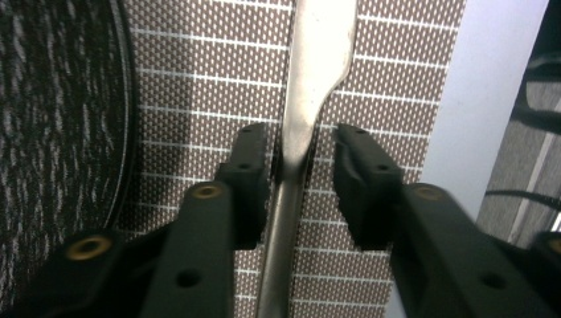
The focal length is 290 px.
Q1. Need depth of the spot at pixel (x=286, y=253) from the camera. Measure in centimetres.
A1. Somewhere near 10.8 centimetres.

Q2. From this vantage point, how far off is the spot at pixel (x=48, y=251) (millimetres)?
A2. The depth is 101 millimetres.

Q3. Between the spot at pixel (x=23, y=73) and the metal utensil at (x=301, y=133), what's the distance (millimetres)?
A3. Somewhere around 92 millimetres.

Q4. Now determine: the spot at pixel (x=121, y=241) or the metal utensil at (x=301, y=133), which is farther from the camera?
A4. Farther: the metal utensil at (x=301, y=133)

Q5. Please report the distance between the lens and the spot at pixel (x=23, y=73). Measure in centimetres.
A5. The camera is 9.0 centimetres from the spot at pixel (x=23, y=73).

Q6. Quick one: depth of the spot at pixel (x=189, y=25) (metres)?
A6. Somewhere near 0.097 metres.

